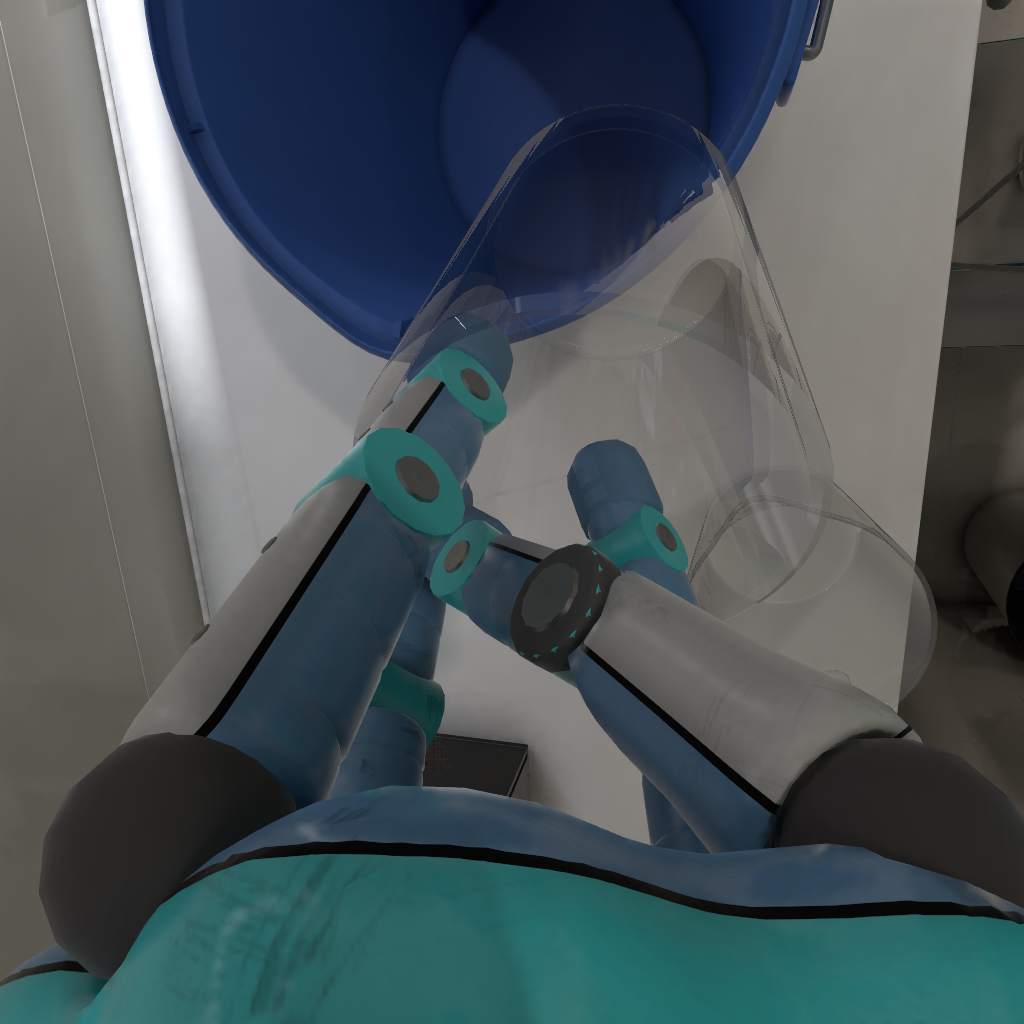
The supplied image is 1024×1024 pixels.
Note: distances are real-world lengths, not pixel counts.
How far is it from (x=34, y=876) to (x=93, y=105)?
0.550 metres

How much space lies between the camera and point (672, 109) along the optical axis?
0.424m

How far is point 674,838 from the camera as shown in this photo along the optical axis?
92 millimetres

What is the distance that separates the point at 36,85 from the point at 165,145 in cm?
8.1

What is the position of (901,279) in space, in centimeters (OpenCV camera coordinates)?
(23.3, -13.9, 42.1)

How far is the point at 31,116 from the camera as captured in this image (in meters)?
0.467

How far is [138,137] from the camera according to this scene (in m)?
0.528

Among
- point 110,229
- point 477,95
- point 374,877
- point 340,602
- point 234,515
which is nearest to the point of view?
point 374,877

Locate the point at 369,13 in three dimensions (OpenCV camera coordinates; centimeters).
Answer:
(-7.5, -26.1, 36.9)

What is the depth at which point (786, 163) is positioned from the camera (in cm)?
42.0

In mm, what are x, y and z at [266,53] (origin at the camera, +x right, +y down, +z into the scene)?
(-111, -207, 317)

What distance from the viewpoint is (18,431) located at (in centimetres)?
46.5

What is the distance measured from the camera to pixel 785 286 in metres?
0.438

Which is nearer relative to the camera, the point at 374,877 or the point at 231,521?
the point at 374,877

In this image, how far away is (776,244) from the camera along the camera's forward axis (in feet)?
1.421

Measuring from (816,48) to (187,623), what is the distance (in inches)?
23.81

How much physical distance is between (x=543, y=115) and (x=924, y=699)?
0.850 meters

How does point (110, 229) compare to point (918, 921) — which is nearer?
point (918, 921)

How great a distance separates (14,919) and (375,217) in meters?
0.514

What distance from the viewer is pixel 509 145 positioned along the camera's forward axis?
45.5 cm

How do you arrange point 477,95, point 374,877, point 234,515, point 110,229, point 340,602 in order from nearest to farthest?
point 374,877 < point 340,602 < point 477,95 < point 110,229 < point 234,515

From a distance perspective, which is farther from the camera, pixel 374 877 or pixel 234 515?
pixel 234 515

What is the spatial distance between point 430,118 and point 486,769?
0.470m
